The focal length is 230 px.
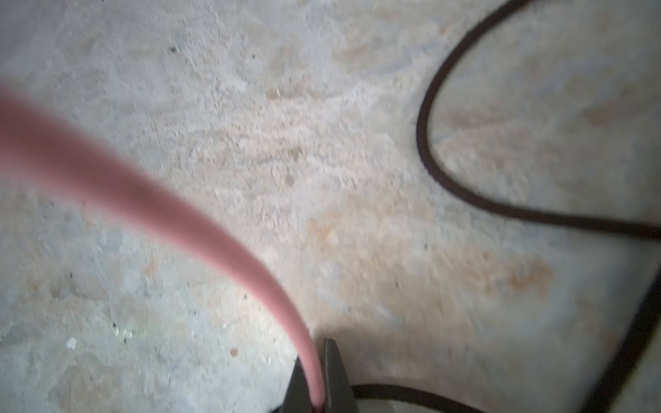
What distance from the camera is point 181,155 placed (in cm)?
13.6

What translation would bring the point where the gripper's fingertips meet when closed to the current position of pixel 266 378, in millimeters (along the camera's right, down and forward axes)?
(-22, 15, 10)

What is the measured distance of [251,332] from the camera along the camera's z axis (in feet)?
0.36

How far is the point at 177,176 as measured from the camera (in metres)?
0.14

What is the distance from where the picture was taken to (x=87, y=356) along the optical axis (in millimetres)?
139

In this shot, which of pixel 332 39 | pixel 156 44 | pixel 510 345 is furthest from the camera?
pixel 156 44

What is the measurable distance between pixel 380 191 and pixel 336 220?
0.02 metres

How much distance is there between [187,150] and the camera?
13.5 centimetres

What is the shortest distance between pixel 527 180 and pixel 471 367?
2.62 inches

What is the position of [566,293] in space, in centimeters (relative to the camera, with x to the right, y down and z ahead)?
(8.4, 2.2, 7.8)

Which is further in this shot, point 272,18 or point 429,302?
point 272,18

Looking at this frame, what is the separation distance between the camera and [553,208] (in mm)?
82

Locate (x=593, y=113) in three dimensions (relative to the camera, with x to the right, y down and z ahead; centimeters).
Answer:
(9.7, -3.6, 8.2)

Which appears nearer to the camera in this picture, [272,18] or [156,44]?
[272,18]

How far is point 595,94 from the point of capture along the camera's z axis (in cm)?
8.2

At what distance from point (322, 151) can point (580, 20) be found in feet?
0.34

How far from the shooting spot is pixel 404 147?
9.9 cm

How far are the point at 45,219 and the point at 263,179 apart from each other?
0.576 ft

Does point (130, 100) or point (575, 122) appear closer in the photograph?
point (575, 122)

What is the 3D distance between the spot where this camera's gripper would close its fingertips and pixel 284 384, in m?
0.02

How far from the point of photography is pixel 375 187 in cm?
10.1

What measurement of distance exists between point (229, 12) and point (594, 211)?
0.641 feet

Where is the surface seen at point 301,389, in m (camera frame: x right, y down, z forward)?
(-0.005, 0.046, 0.068)

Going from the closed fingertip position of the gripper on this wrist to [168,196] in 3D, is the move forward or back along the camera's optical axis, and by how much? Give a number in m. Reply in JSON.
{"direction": "back", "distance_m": 0.062}

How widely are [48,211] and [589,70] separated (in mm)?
306

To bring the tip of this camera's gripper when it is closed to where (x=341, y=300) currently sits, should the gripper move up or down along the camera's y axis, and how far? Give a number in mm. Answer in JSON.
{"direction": "up", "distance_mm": 19}

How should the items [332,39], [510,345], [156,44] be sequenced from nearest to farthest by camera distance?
[510,345] < [332,39] < [156,44]
